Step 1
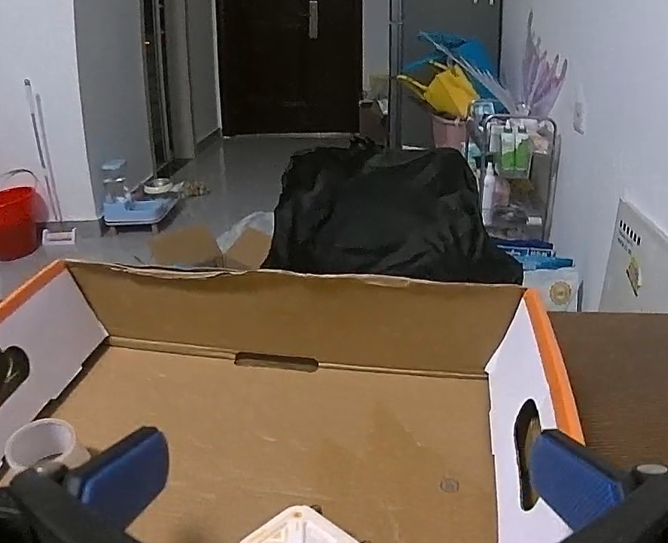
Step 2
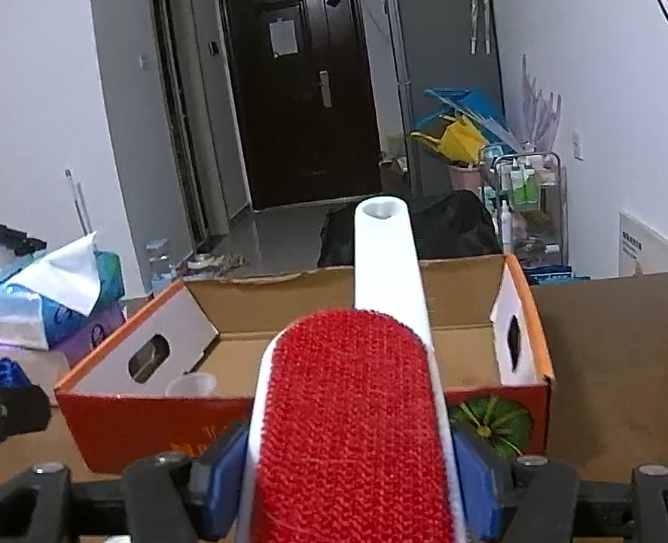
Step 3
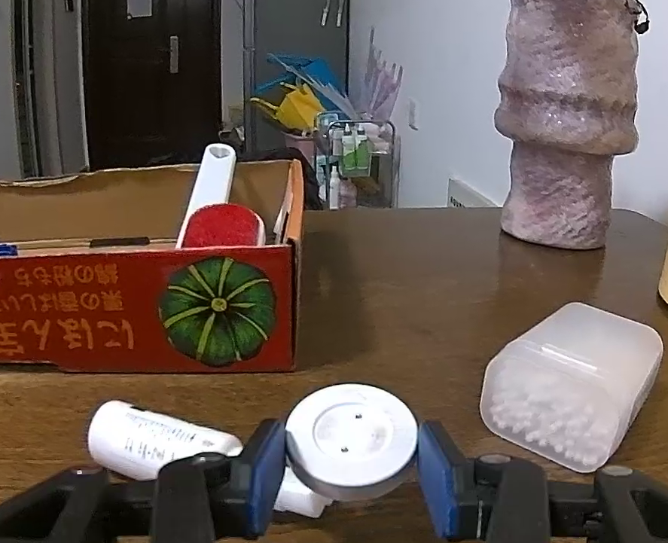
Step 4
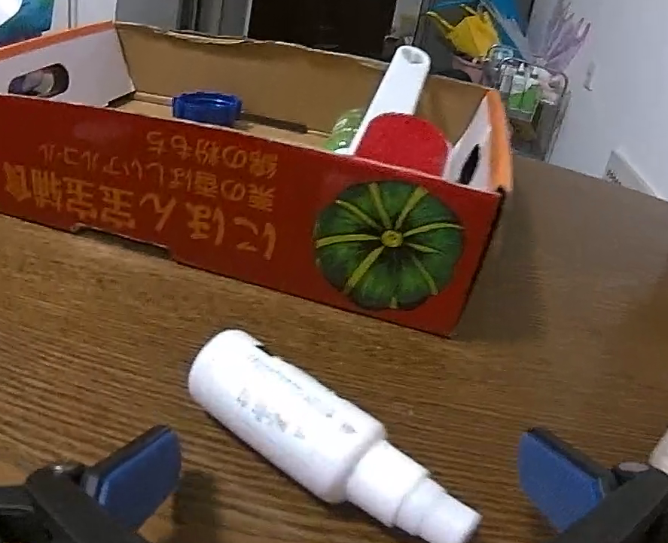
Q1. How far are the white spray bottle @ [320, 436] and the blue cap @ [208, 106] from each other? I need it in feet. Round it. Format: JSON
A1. {"answer_ft": 1}

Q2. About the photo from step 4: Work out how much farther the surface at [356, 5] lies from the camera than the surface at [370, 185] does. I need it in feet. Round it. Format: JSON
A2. {"answer_ft": 13}

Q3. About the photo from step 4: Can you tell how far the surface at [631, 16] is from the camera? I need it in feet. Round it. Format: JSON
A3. {"answer_ft": 4}

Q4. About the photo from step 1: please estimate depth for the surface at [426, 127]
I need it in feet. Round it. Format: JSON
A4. {"answer_ft": 9}

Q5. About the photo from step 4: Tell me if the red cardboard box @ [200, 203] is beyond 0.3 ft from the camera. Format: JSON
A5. {"answer": true}

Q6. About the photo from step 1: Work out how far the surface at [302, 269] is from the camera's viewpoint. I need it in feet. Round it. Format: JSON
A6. {"answer_ft": 4}

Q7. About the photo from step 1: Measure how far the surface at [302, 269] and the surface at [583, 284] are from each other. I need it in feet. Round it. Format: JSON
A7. {"answer_ft": 3}

